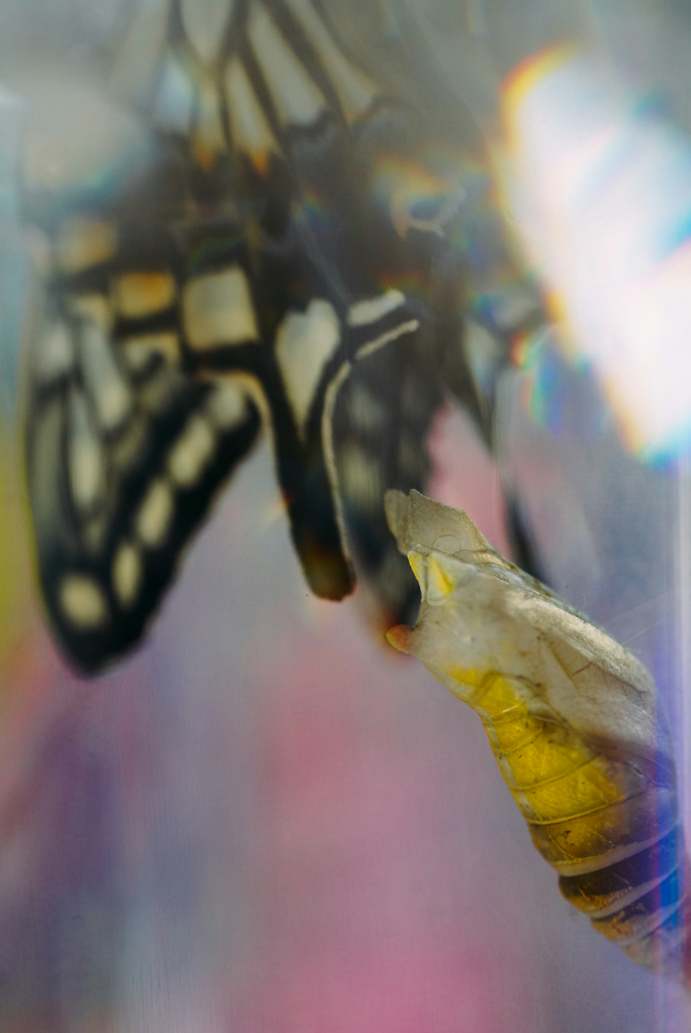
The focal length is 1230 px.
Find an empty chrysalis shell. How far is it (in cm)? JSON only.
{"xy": [556, 727], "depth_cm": 6.3}
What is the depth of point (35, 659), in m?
0.06
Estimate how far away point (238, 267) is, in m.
0.07
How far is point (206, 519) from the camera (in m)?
0.06
